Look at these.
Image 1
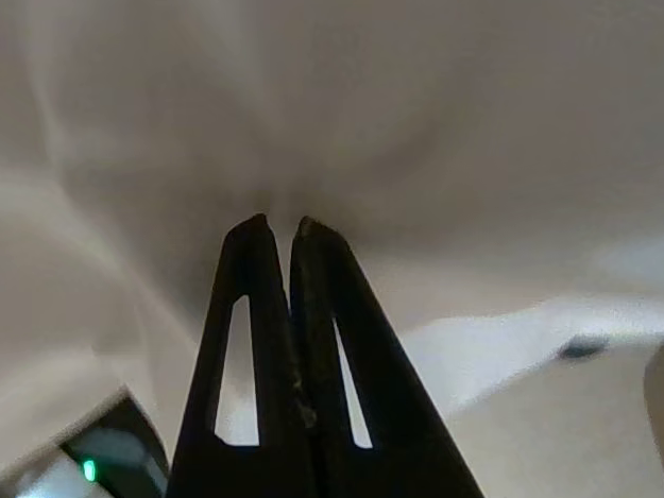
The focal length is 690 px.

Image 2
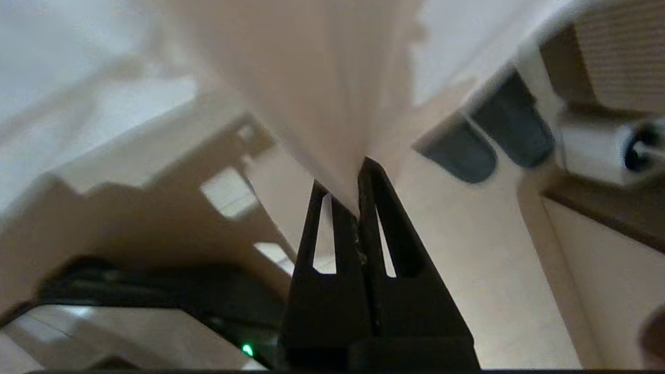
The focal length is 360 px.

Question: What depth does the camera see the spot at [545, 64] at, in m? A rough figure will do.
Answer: That's 0.66 metres.

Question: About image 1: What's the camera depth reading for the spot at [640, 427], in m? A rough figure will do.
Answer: I'd say 0.88 metres.

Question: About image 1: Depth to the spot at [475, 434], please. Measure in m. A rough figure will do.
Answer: About 0.86 metres from the camera.

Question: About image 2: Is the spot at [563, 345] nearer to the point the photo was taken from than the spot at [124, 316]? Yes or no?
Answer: no

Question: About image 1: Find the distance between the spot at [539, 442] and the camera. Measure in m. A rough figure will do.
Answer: I'd estimate 0.87 metres.

